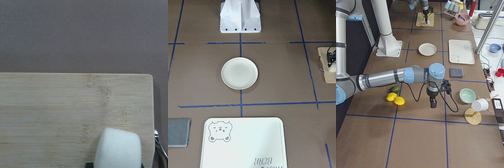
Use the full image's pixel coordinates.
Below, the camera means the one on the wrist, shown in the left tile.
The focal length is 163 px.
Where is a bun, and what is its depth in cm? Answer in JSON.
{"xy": [117, 148], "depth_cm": 13.5}
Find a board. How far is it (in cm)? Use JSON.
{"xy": [60, 111], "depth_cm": 16.7}
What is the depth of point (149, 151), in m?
0.163
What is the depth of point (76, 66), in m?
0.189
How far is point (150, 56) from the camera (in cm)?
19.3
